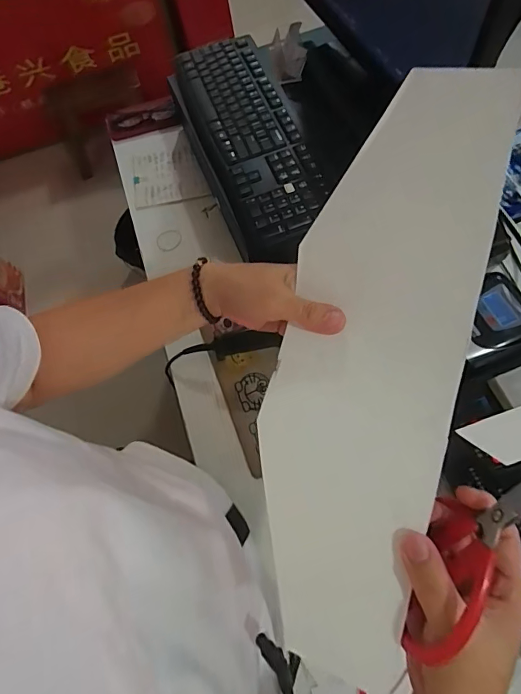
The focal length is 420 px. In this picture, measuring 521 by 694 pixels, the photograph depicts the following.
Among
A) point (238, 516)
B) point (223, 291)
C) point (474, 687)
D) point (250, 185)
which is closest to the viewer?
point (474, 687)

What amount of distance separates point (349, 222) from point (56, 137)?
2044 mm

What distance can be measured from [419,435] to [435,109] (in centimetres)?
20.7

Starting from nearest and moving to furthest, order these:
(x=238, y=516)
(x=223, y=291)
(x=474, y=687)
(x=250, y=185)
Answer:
(x=474, y=687)
(x=223, y=291)
(x=238, y=516)
(x=250, y=185)

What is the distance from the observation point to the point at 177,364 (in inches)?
24.77

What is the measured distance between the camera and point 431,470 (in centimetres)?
28.2

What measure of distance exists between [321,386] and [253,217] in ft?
1.06

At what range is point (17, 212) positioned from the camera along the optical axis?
183.8cm

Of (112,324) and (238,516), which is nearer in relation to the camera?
(112,324)

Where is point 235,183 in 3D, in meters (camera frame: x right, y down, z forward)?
(-0.037, -0.247, 0.575)

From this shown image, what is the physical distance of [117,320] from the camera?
0.36 m

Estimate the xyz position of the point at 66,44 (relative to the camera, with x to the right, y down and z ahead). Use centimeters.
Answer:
(-74.8, -118.2, 143.1)

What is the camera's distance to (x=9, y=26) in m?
1.30

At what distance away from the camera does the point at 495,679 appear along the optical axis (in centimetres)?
27.6

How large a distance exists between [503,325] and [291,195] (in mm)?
323

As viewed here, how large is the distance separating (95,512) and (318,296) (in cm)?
19.4

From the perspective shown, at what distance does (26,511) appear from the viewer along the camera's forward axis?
0.739 ft

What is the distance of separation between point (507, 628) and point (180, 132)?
2.751 ft

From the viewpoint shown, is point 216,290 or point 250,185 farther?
point 250,185

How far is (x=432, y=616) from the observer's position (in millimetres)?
278

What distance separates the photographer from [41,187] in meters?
1.83

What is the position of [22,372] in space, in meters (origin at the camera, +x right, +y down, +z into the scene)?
(-0.182, 0.011, 0.336)

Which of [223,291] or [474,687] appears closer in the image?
[474,687]
